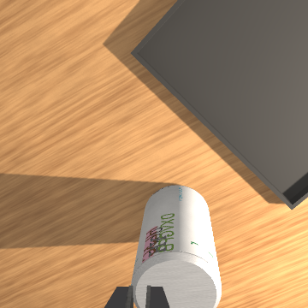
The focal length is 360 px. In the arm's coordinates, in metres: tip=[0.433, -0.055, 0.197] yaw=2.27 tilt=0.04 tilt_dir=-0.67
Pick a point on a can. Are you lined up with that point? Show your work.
Can: pixel (177, 250)
Spot straight below the gripper: (161, 144)
Error right in the image ≈ 0.016 m
Error up in the image ≈ -0.040 m
Image right, in the arm's axes = (cos(yaw), sin(yaw)) = (cos(2.27), sin(2.27)) = (-0.644, 0.765)
Image up, in the arm's axes = (-sin(yaw), cos(yaw)) = (-0.765, -0.644)
Move = error right × image right + error up × image up = 0.016 × (-0.644, 0.765) + (-0.040) × (-0.765, -0.644) = (0.020, 0.038) m
Target = tip + move = (0.433, -0.055) + (0.020, 0.038) = (0.453, -0.017) m
Length of the move = √(0.020² + 0.038²) = 0.043 m
Lined up (within 0.02 m)? 0.043 ≥ 0.02, so no
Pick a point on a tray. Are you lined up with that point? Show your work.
Tray: pixel (297, 78)
Spot straight below the gripper: (161, 144)
Error right in the image ≈ 0.121 m
Error up in the image ≈ 0.065 m
Image right, in the arm's axes = (cos(yaw), sin(yaw)) = (cos(2.27), sin(2.27)) = (-0.644, 0.765)
Image up, in the arm's axes = (-sin(yaw), cos(yaw)) = (-0.765, -0.644)
Move = error right × image right + error up × image up = 0.121 × (-0.644, 0.765) + 0.065 × (-0.765, -0.644) = (-0.128, 0.051) m
Target = tip + move = (0.433, -0.055) + (-0.128, 0.051) = (0.305, -0.004) m
Length of the move = √((-0.128)² + 0.051²) = 0.138 m
Lined up (within 0.02 m)? 0.138 ≥ 0.02, so no
